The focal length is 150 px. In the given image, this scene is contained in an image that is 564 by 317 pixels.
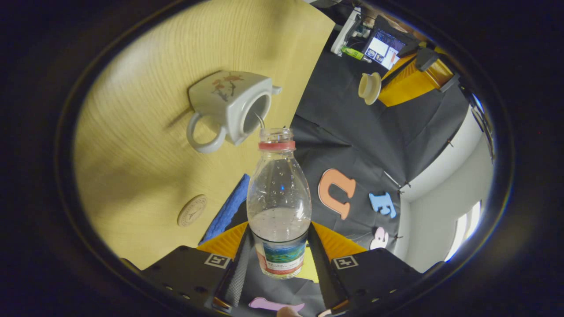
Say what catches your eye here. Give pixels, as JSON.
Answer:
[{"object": "water bottle", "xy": [278, 203]}, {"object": "white teapot", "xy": [229, 107]}, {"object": "round coaster", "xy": [192, 210]}, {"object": "teapot lid", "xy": [369, 87]}]

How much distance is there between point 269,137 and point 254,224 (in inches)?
3.14

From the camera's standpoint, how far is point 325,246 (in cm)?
9.1

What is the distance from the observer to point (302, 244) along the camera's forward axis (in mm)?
118

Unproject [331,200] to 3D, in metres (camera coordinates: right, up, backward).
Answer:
(0.274, -0.173, -0.726)

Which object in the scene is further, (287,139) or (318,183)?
(318,183)

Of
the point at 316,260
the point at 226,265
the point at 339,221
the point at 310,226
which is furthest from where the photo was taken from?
the point at 339,221

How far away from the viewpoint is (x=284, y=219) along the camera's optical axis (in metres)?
0.106

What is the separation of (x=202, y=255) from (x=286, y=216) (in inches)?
2.75

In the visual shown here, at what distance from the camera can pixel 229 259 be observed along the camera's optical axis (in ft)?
0.228

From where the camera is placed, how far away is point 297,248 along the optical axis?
0.375 feet

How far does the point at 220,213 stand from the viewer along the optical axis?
43.1cm

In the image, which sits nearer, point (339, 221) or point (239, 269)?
point (239, 269)

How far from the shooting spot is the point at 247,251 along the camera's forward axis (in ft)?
0.338

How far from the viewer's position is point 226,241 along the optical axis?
0.320 ft

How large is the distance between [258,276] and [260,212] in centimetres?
59.5

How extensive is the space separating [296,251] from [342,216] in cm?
70.1

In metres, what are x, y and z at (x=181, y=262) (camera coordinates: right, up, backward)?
(-0.059, -0.061, -0.054)
